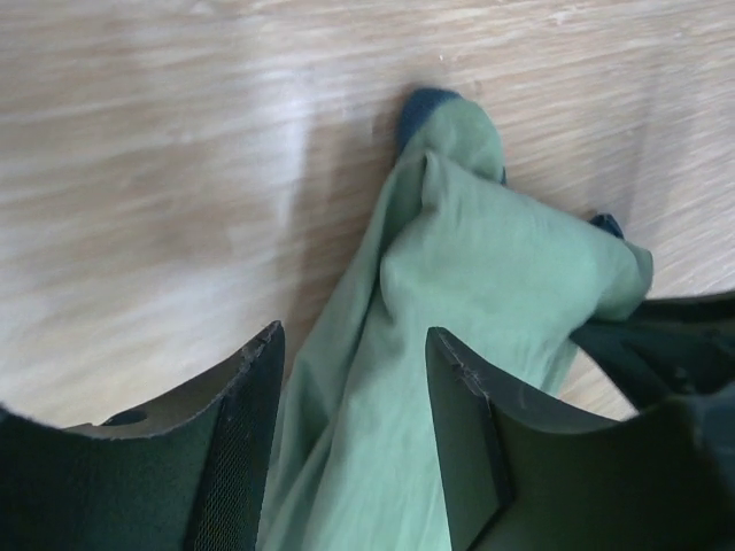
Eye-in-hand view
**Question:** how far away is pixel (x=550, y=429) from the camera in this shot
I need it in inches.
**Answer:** 2.4 in from the camera.

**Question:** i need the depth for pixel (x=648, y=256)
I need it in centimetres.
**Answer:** 25.5 cm or so.

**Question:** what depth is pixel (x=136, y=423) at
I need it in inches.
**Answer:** 2.7 in, roughly.

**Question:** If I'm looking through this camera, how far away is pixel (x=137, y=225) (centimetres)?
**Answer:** Looks like 15.1 cm.

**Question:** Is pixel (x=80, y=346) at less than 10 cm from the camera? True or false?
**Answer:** False.

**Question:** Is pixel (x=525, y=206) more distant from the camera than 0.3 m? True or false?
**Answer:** False.

